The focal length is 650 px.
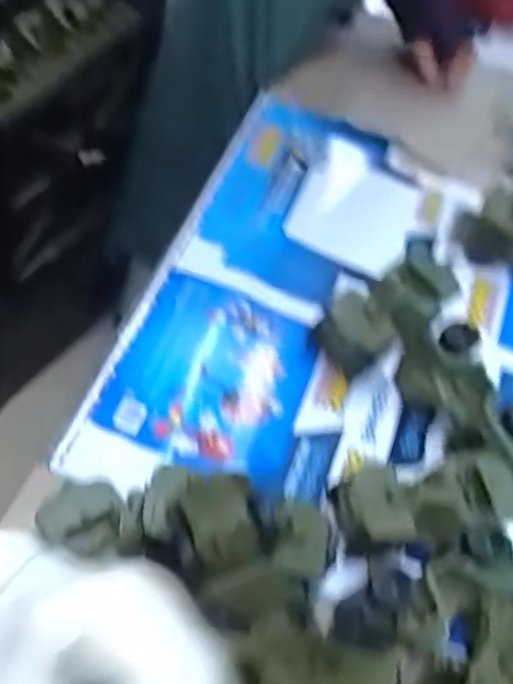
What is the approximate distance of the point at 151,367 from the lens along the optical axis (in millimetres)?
747

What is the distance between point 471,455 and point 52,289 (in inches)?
35.11

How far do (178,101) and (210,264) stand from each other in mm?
439

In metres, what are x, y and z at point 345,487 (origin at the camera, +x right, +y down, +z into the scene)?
(0.085, 0.149, 0.665)

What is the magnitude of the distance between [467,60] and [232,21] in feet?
1.257

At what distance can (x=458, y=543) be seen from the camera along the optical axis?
0.637 m

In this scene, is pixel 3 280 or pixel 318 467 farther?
pixel 3 280

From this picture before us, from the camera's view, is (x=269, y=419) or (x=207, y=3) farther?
(x=207, y=3)

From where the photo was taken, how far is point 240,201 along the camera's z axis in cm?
95.6

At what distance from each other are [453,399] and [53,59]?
810mm

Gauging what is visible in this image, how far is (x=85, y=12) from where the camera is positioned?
125.7 cm

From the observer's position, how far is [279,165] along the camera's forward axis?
101.1 centimetres

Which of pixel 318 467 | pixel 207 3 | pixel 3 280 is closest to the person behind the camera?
pixel 318 467

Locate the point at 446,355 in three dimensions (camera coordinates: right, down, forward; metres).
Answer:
(0.194, 0.030, 0.783)

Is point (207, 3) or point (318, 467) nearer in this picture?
point (318, 467)

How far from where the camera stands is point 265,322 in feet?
2.734

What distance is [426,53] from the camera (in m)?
1.252

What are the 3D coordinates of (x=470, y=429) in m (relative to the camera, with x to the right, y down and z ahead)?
(0.220, 0.106, 0.761)

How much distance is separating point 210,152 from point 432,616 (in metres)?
0.879

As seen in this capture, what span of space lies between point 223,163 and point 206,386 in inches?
15.18

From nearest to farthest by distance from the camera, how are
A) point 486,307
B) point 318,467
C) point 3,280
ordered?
point 318,467 → point 486,307 → point 3,280

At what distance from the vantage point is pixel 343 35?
1.177 meters

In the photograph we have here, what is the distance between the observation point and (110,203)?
126.7 cm
